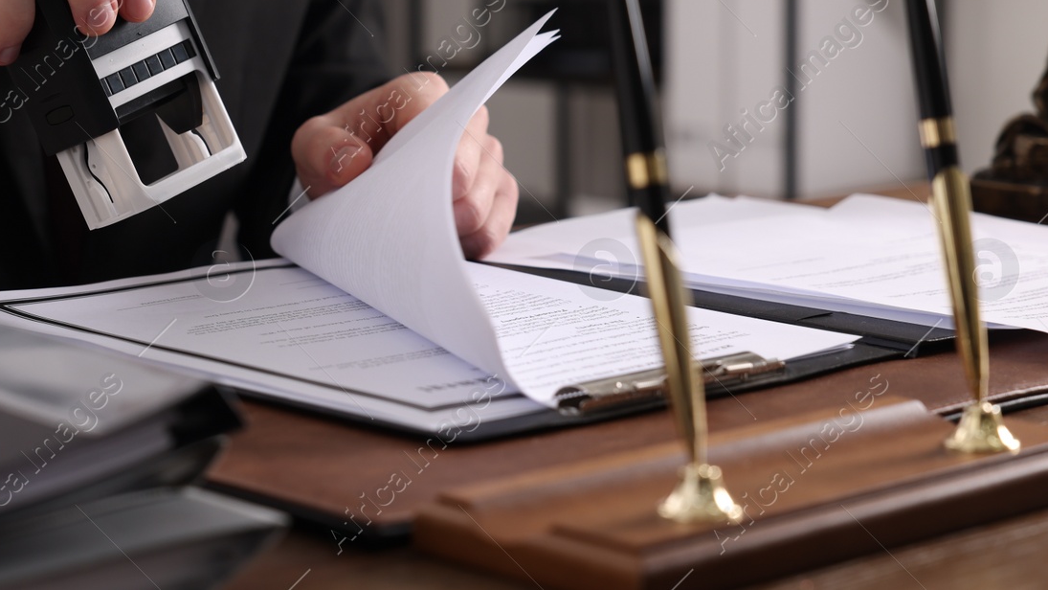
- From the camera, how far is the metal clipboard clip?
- The metal clipboard clip has a depth from the camera of 62.9cm.
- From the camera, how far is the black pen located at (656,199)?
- The black pen located at (656,199) has a depth from the camera of 51.9cm.
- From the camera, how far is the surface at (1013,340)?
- The surface at (1013,340) has a depth from the camera of 69.2cm.
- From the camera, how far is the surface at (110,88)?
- The surface at (110,88) has a depth from the camera of 71.2cm.
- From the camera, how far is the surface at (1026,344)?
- The surface at (1026,344) has a depth from the camera of 68.9cm.
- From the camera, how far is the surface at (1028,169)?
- The surface at (1028,169) has a depth from the camera of 95.9cm.
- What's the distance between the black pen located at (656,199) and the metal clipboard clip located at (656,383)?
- The straight-line distance between the black pen located at (656,199) and the metal clipboard clip located at (656,383) is 12.6cm.
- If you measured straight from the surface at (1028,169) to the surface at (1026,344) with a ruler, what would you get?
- The 3D distance between the surface at (1028,169) and the surface at (1026,344) comes to 28.4cm.
